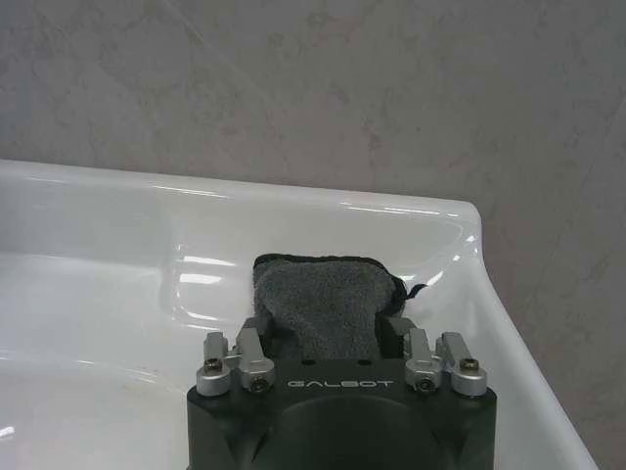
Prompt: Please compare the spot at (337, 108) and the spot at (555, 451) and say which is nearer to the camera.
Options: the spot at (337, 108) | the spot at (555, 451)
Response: the spot at (555, 451)

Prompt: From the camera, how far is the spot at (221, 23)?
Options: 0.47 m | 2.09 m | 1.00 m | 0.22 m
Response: 0.22 m

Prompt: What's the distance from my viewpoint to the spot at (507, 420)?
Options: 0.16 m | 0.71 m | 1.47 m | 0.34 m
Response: 0.16 m

